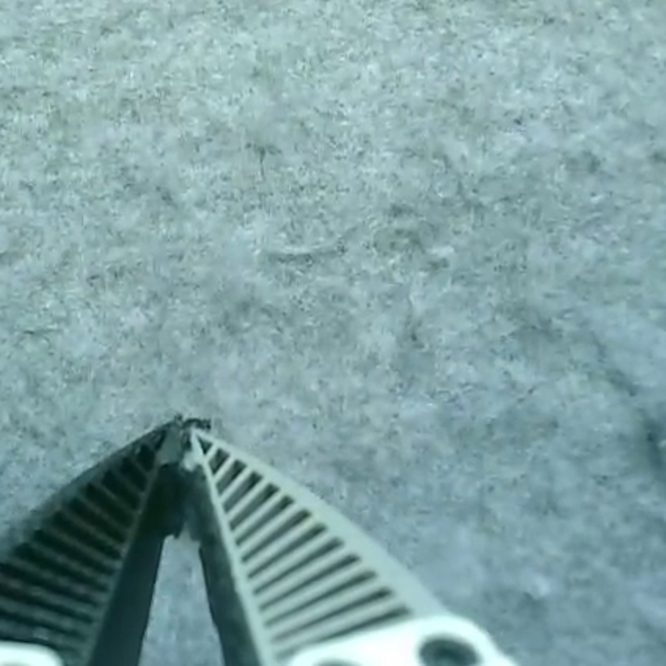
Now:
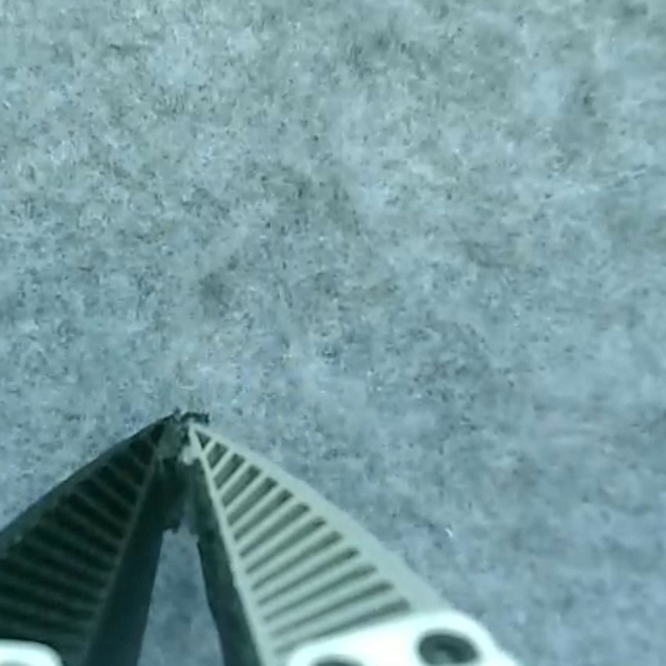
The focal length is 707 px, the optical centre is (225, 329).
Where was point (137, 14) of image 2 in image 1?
[47, 305]
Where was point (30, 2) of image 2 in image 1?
out of view
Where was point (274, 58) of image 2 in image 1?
[160, 328]
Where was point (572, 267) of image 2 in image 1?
[425, 473]
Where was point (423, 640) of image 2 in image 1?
on the gripper
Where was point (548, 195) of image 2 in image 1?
[395, 415]
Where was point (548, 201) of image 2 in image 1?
[396, 420]
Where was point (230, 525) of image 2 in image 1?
on the gripper
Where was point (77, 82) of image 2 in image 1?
out of view
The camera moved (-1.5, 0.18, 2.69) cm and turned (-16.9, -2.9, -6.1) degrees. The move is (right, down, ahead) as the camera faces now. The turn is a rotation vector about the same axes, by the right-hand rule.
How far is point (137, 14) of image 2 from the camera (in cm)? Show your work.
In image 1: (47, 305)
Lens distortion: small
Corrected for the turn = (47, 305) rotated by (16.9, 2.9, 6.1) degrees = (91, 71)
Disparity in y = 71 - 14 = 57 px
Pixels from centre = 71 - 329 = -258 px
Depth = (focal length * move down - pixels from centre * move ahead) / disparity = (707 * 0.18 - (-258) * 2.69) / 57 = (127.26 - (-694.02)) / 57 = 821.28 / 57 = 14.4 cm
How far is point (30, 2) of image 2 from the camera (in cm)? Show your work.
In image 1: out of view, so can't triangulate
Depth: about 14.9 cm
